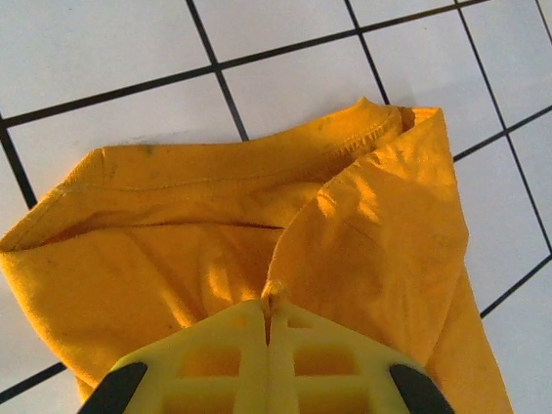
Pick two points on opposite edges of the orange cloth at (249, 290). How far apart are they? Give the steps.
Actual span ~ 19.9 cm
Edges: (37, 331), (464, 250)
Span in the image = sqrt((464 - 37)**2 + (331 - 250)**2) = 435 px
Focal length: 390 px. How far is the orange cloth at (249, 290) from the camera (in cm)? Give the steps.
Distance = focal length * actual span / span in the image = 390 * 19.9 / 435 = 17.8 cm
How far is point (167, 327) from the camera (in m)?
0.162
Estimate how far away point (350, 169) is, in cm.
19.2
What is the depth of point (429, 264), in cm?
19.2
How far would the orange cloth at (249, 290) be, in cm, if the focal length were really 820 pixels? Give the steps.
Distance = focal length * actual span / span in the image = 820 * 19.9 / 435 = 37.5 cm
